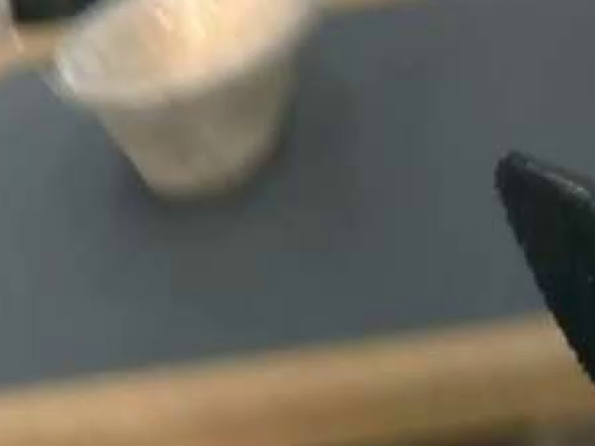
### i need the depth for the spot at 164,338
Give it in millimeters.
241 mm or so.

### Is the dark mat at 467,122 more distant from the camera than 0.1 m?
yes

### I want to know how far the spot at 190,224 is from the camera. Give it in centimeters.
Roughly 30.6 cm from the viewpoint.

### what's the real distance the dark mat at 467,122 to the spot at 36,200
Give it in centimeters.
I'd say 23.7 cm.

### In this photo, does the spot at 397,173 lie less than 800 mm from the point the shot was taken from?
yes

